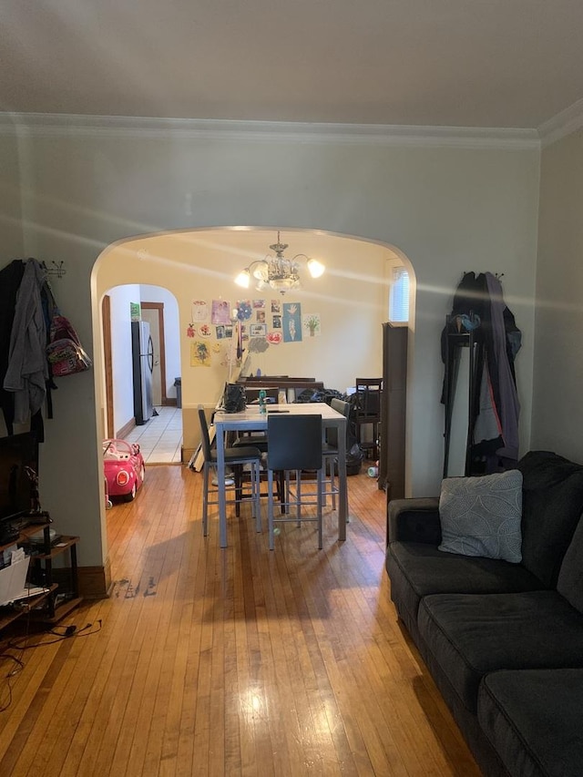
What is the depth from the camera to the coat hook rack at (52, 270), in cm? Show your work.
Edge pixels: (43, 268), (65, 269)
True span across the line of sight ≈ 13.0 cm
Span in the image = sqrt((65 - 43)^2 + (269 - 268)^2) = 22 px
Focal length ≈ 530 px
Distance = focal length * true span / span in the image = 530 * 13.0 / 22 = 313.2 cm
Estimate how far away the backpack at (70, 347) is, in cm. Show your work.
Edge pixels: (56, 314), (73, 375)
True span across the line of sight ≈ 33.9 cm
Span in the image = sqrt((73 - 56)^2 + (375 - 314)^2) = 63 px
Distance = focal length * true span / span in the image = 530 * 33.9 / 63 = 285.2 cm
